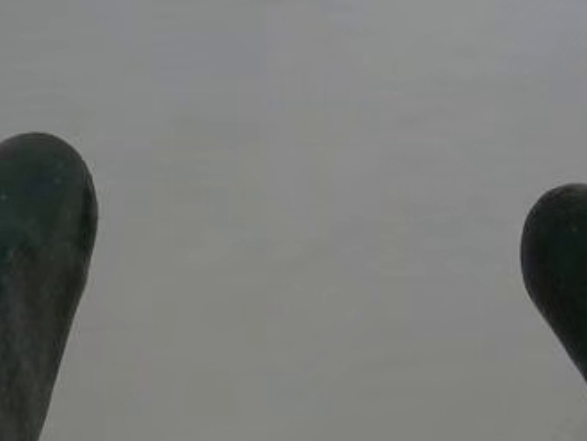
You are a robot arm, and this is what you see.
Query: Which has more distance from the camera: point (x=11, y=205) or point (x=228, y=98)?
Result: point (x=228, y=98)
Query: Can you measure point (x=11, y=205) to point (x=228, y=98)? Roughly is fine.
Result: approx. 250 mm
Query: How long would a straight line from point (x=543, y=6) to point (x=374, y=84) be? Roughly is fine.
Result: approx. 92 mm
